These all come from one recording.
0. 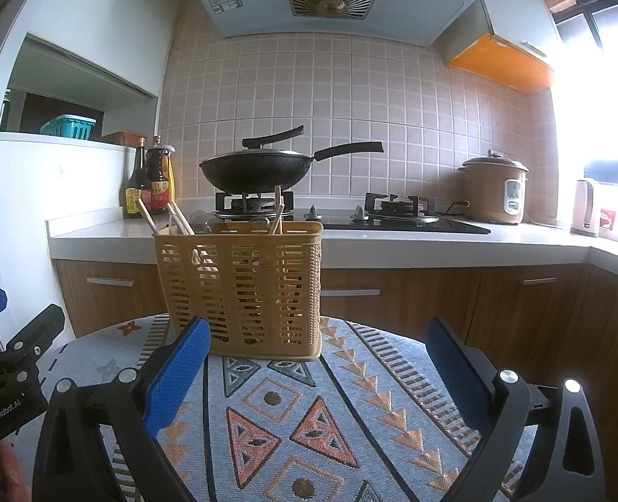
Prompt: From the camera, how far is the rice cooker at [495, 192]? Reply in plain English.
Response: 74.7 centimeters from the camera.

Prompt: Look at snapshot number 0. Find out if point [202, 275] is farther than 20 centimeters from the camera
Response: Yes.

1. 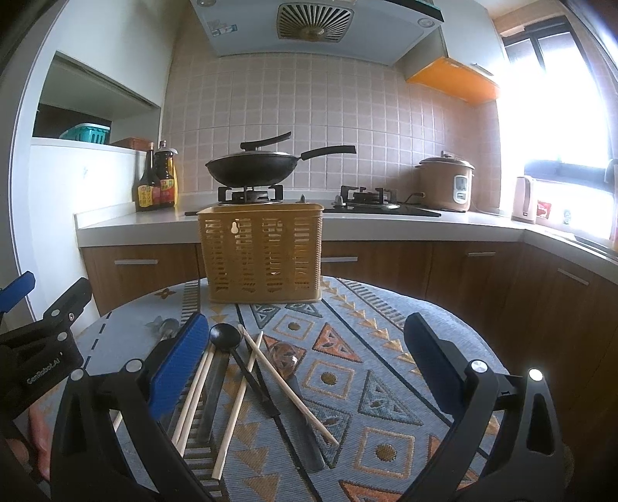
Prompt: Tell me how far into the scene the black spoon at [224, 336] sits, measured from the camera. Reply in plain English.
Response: Approximately 25.6 centimeters.

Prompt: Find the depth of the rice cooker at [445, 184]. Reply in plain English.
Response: The depth is 88.7 centimeters.

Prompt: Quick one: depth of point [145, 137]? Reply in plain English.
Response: Estimated at 85.4 centimeters.

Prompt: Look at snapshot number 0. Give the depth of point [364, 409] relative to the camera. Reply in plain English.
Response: About 20.8 centimeters.

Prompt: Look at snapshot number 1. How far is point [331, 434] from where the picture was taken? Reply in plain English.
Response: About 15.0 centimeters from the camera.

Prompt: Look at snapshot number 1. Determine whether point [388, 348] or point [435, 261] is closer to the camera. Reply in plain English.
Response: Point [388, 348] is in front.

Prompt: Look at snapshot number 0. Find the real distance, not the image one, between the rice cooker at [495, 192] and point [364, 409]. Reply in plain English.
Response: I get 88.2 centimeters.

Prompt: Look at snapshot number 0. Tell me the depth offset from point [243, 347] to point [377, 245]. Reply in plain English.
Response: 13.7 centimeters, approximately.

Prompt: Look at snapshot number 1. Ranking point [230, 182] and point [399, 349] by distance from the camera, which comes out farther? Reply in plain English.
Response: Point [230, 182] lies farther out.

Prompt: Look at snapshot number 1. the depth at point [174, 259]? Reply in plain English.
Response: Maybe 49.5 centimeters.

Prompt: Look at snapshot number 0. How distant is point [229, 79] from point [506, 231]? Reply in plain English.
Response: Straight line: 111.8 centimeters.

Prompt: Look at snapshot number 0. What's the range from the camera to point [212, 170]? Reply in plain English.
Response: The camera is 60.9 centimeters from point [212, 170].

